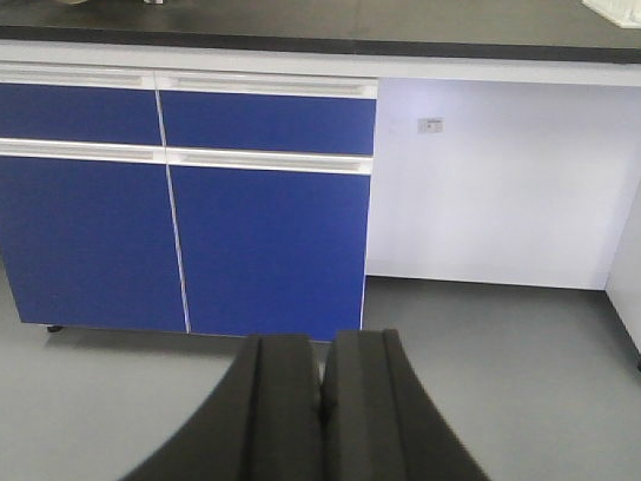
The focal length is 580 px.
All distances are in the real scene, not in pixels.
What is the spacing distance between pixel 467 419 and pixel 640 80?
72.3 cm

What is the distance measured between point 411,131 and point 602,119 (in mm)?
427

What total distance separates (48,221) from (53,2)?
41.9 centimetres

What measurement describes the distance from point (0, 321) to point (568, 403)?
1.34m

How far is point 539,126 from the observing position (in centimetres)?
134.8

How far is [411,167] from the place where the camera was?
142.8cm

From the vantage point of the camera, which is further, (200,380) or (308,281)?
(200,380)

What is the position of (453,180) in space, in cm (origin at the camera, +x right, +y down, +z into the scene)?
(32.9, -14.7, 143.8)

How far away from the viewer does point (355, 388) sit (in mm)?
94

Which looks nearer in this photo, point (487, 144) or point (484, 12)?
point (484, 12)

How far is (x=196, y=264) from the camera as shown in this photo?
120.0 cm

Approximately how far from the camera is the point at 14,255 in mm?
1229

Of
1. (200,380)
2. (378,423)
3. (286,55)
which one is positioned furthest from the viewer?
(200,380)

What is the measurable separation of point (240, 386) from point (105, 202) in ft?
3.71

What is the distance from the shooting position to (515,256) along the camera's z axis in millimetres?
1538

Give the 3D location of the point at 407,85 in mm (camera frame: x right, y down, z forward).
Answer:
(198, -353, 1321)

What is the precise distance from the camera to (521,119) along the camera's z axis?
1341mm

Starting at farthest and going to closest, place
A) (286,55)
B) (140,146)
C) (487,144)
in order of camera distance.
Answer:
(487,144) → (140,146) → (286,55)

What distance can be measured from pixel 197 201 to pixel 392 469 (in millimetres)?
1081

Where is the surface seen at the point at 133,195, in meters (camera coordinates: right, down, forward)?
(-0.362, -0.088, 1.128)

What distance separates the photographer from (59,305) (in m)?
1.29

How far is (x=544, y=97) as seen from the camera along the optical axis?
1.31 m

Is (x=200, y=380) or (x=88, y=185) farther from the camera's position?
(x=200, y=380)
